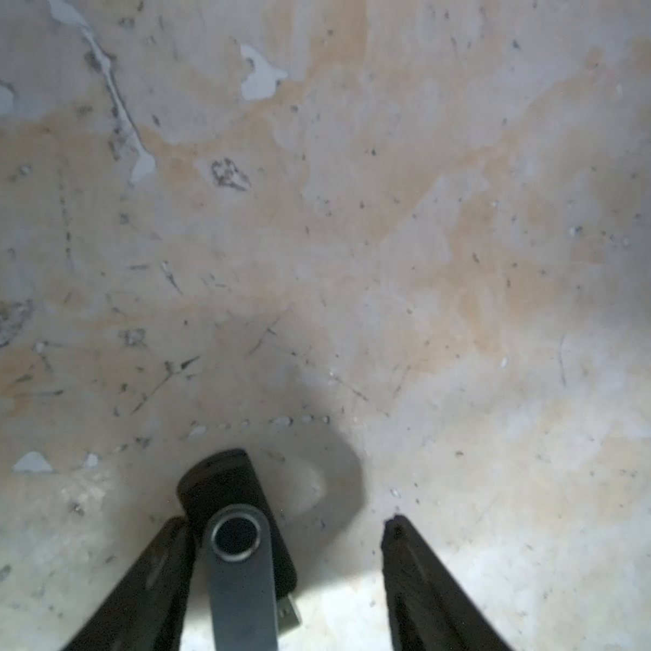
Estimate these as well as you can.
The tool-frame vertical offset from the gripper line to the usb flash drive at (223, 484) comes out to 1.6 cm up.
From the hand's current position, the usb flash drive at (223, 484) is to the left.
